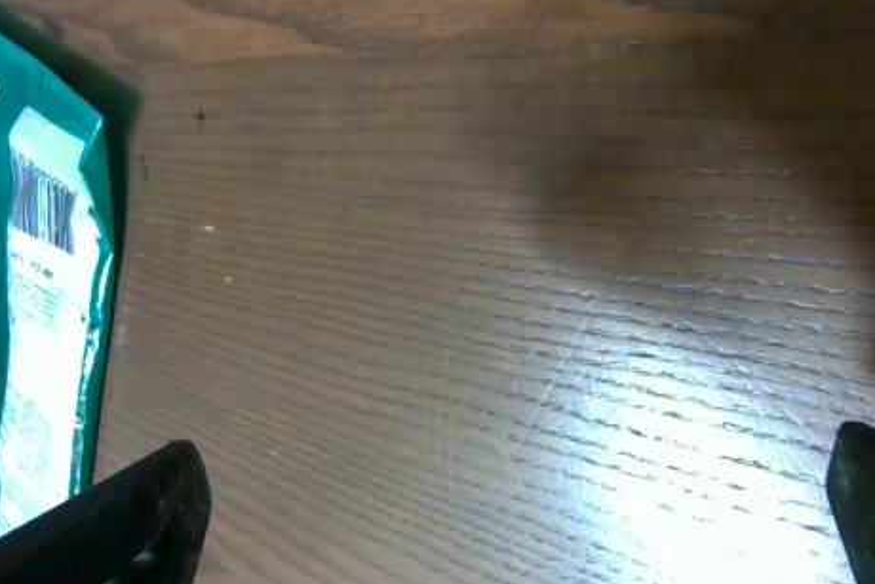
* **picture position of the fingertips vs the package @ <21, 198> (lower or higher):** Lower.
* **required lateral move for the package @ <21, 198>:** Left.
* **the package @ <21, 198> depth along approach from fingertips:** 146 millimeters.
